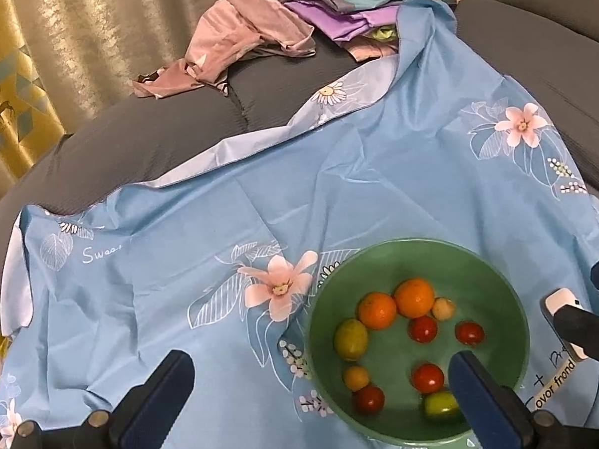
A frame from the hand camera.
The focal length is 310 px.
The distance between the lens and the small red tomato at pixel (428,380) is 266 mm.
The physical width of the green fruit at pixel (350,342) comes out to 35 mm.
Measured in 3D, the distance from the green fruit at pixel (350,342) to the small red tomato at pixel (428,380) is 87 mm.
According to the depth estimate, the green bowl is 310 mm from the camera.
